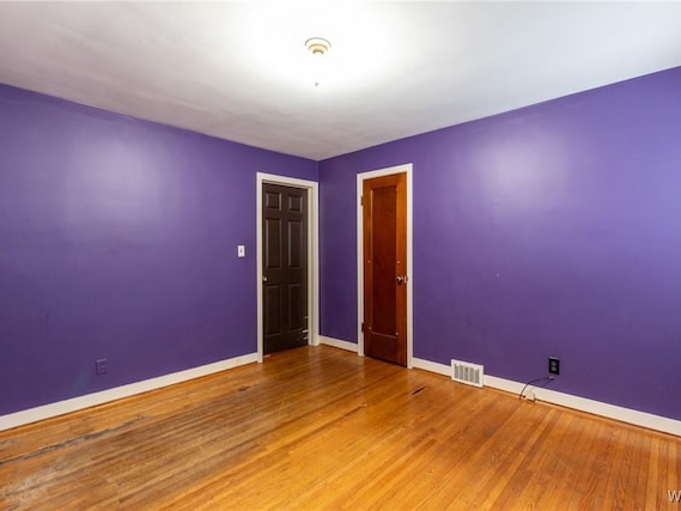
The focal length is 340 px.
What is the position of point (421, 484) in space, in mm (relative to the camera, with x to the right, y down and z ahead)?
(467, 1302, 1913)

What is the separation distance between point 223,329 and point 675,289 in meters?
4.02

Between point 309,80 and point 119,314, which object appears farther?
point 119,314

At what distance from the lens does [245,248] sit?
403cm

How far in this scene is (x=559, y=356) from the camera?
2.78 metres

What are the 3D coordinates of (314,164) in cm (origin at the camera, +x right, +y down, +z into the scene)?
(-36, -127, 475)

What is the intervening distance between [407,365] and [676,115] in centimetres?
311

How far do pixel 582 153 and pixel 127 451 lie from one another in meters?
4.00

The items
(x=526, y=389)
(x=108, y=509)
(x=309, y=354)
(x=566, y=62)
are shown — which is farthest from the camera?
(x=309, y=354)

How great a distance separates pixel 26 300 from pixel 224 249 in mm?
1640

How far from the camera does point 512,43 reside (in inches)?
78.9

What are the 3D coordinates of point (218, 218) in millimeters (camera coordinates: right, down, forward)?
(-1336, -409, 3809)

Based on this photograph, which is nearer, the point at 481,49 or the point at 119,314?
the point at 481,49

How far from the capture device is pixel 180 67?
2.33 meters

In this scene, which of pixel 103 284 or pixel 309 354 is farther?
pixel 309 354

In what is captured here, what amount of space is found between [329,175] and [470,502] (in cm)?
384

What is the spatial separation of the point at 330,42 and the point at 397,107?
108cm

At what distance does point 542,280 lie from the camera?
9.42ft

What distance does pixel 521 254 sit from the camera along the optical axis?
2.99m

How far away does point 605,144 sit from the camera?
254cm

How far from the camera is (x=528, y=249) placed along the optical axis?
2952 millimetres

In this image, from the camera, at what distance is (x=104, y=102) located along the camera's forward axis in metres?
2.91

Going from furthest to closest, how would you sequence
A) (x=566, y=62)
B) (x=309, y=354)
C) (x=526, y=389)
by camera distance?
(x=309, y=354)
(x=526, y=389)
(x=566, y=62)
